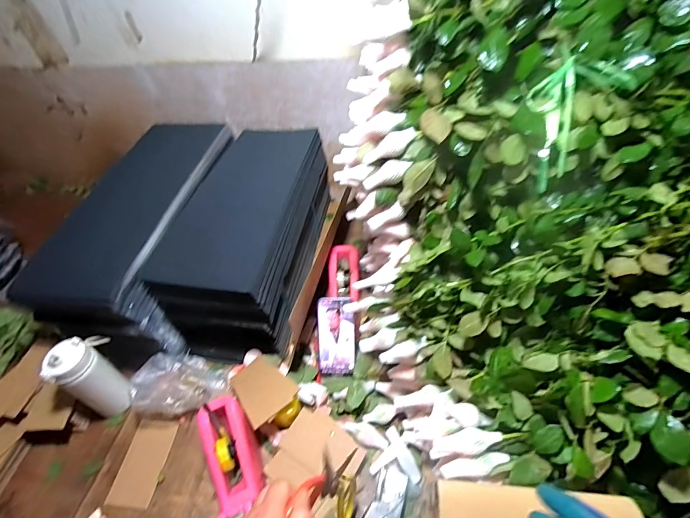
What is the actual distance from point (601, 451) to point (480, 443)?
0.457ft

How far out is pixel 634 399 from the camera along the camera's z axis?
18.38 inches

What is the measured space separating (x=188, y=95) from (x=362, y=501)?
1016 millimetres

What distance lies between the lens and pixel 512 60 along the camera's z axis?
1.903 feet

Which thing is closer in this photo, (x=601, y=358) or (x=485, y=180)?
(x=601, y=358)

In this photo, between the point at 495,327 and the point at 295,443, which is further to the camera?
the point at 295,443

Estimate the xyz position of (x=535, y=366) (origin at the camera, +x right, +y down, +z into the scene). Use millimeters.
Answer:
(273, 154, 541)

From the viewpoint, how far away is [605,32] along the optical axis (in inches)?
20.67

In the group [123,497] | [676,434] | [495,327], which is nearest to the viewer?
[676,434]

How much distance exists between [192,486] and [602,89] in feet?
2.995

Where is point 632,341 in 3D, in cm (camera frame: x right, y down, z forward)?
(36.1, 10.3, 47.5)

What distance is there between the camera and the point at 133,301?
2.185 feet

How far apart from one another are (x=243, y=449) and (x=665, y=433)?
582 mm

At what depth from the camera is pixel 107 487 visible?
663 mm

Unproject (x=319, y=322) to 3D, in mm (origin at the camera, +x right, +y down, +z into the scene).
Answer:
(-53, 126, 744)

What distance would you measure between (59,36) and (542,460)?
1.406m

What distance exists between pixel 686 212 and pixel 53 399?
1146mm

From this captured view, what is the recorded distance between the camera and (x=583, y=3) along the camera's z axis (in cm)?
53.8

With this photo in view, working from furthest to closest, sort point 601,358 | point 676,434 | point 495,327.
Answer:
point 495,327
point 601,358
point 676,434

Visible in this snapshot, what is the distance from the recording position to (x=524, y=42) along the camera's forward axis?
58.5 cm

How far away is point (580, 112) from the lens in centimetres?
54.0

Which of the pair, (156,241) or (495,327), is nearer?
(495,327)

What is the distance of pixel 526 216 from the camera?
539mm
